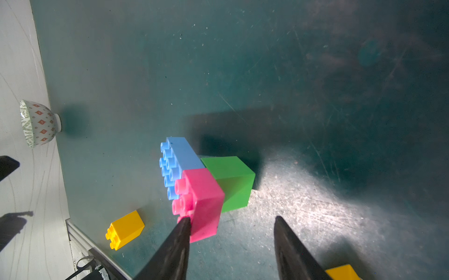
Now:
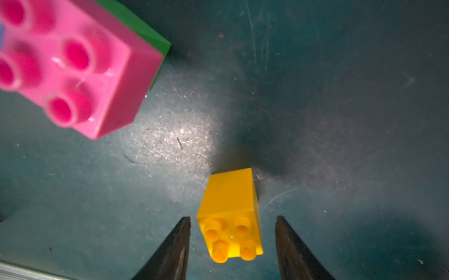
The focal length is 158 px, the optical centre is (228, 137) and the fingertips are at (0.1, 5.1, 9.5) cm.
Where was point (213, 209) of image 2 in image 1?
out of view
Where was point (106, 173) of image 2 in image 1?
[229, 256]
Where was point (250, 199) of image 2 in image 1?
out of view
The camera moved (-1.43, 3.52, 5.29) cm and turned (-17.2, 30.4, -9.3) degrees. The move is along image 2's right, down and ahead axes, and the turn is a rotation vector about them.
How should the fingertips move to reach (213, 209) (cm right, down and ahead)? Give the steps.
Same point in image 1: out of view, so can't triangulate
Depth by eye ≈ 8.4 cm
Right of the camera ≈ -0.8 cm
Down from the camera ≈ 3.6 cm
Offset = (right, down, depth) - fingertips = (-0.8, 3.6, 8.4) - (0.1, 5.1, 9.5) = (-0.9, -1.5, -1.1) cm
Would the fingertips close on that exact spot? no
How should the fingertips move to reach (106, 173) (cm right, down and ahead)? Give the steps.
Same point in image 1: (229, 256)
Lens distortion: small, but non-square pixels can throw off triangulation
Depth by eye ≈ 13.0 cm
Right of the camera ≈ -10.1 cm
Down from the camera ≈ 2.8 cm
Offset = (right, down, depth) - fingertips = (-10.1, 2.8, 13.0) - (0.1, 5.1, 9.5) = (-10.2, -2.3, 3.5) cm
Would the fingertips close on that exact spot? no
